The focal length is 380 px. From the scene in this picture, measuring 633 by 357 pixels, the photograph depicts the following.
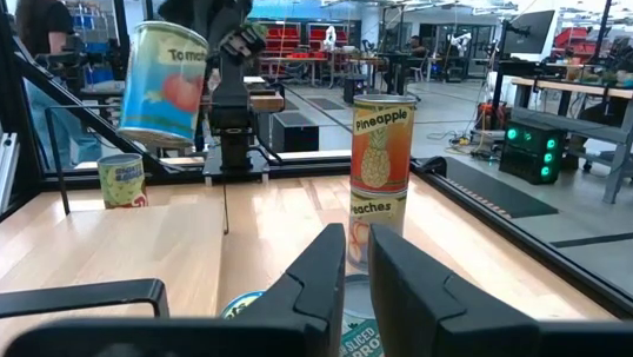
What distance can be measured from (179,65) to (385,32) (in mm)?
4807

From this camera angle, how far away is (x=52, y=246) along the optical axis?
1.349ft

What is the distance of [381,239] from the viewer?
9.2 cm

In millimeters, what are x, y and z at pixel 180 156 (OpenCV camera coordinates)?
(-307, -51, 864)

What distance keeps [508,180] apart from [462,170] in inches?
15.58

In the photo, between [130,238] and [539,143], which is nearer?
[130,238]

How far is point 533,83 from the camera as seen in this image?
2.790 m

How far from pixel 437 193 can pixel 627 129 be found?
271.5 cm

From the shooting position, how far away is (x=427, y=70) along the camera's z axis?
16.046 ft

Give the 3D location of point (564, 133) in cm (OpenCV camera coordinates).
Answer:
(194.8, -35.2, 292.6)

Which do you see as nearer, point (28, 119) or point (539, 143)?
point (28, 119)

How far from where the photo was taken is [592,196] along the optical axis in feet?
9.188

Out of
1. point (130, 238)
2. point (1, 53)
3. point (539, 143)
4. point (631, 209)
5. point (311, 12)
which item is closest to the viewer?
point (130, 238)

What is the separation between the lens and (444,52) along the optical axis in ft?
15.773

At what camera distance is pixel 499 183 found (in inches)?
120.61

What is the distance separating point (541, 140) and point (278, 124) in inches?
87.05

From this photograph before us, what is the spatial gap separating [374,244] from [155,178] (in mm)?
722

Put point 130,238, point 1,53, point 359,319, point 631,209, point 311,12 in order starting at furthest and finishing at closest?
point 311,12, point 631,209, point 1,53, point 130,238, point 359,319

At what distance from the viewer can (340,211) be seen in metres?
0.615

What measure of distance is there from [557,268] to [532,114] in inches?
124.50

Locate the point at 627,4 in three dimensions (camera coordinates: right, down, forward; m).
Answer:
(3.102, -1.736, 3.694)

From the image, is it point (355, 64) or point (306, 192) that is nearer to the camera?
point (306, 192)

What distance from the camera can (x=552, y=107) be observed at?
130.93 inches
